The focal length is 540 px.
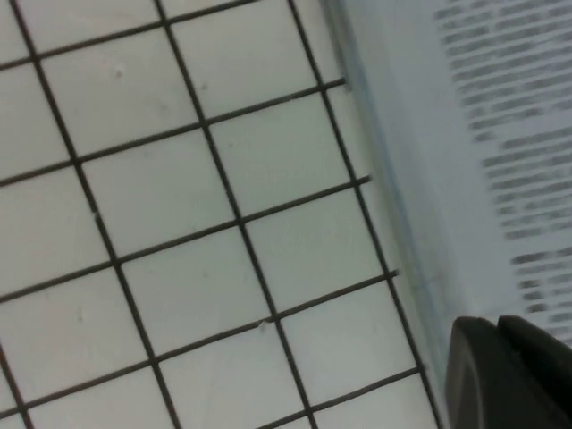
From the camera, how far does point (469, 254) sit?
0.797 ft

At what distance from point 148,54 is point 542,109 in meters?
0.177

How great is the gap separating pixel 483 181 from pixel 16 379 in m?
0.214

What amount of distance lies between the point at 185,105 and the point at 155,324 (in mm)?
93

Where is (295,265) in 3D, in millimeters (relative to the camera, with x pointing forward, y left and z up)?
(233, -6, -19)

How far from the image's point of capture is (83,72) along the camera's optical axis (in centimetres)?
22.2

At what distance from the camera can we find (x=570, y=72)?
0.829 ft

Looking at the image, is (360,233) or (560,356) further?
(360,233)

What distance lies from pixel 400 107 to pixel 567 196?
8.8 cm

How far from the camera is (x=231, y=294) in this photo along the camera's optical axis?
230 millimetres

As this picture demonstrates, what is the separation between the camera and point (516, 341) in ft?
0.319

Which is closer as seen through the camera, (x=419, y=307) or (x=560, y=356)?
(x=560, y=356)

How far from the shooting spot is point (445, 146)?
243 millimetres

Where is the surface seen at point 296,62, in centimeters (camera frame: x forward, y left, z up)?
(23.6, -0.6, 7.0)

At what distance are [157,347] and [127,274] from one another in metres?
0.033

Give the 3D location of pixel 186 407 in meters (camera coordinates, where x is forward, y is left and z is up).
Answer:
(0.227, 0.040, -0.078)

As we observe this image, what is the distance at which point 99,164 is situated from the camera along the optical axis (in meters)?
0.222

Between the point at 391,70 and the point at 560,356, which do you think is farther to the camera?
the point at 391,70

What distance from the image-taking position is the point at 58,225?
21.9 centimetres

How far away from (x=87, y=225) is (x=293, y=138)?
94mm

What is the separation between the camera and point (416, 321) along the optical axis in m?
0.239
